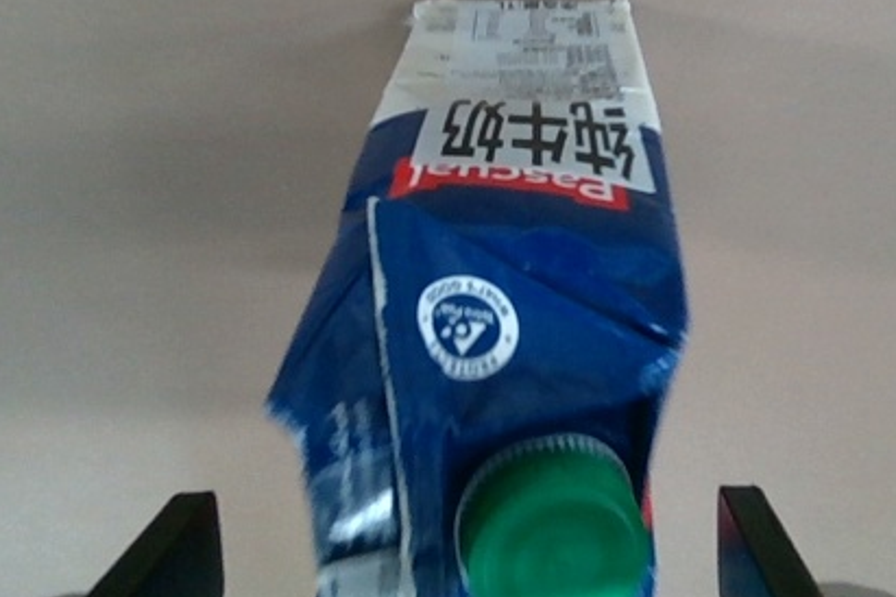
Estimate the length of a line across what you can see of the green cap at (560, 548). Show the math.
True size ≈ 2.8 cm
Edge pixels: (467, 579), (641, 522)
Size in pixels = √((641 − 467)² + (579 − 522)²) = 183 px
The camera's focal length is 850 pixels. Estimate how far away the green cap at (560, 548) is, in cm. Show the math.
Depth = focal length × true size / size in pixels = 850 × 2.8 / 183 = 13.0 cm
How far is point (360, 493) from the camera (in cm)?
13.4
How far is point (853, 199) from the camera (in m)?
0.33
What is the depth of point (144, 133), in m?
0.32
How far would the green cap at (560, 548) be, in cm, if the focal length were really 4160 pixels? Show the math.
Depth = focal length × true size / size in pixels = 4160 × 2.8 / 183 = 63.7 cm
